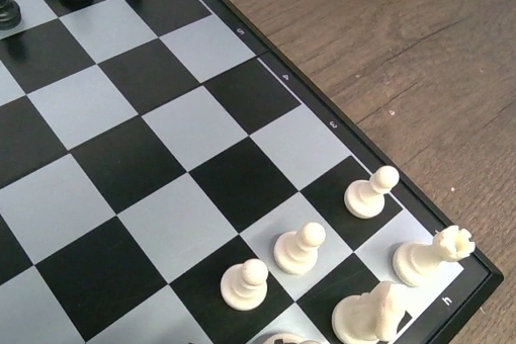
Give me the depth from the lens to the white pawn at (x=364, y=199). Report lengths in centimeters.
Close to 15.2 centimeters.

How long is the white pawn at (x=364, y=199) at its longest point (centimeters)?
I'd guess 2.3 centimeters.

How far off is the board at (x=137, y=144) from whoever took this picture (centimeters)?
Looks like 15.5 centimeters.

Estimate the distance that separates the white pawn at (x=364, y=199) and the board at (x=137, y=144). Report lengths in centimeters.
That's roughly 9.1 centimeters.

